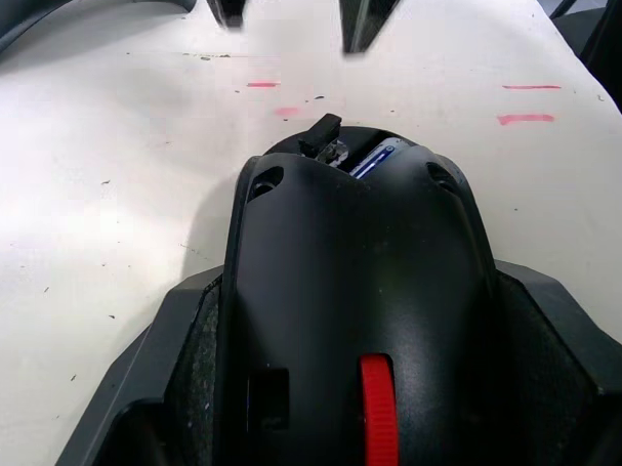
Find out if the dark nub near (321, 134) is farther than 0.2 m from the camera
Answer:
No
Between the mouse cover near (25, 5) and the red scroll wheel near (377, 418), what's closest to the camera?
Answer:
The red scroll wheel
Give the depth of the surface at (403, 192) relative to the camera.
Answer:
0.101 m
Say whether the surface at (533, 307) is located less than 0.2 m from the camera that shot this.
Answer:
Yes
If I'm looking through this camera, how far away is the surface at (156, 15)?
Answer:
0.206 m
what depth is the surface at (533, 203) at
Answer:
0.134 m
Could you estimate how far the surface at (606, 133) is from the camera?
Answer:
0.156 m
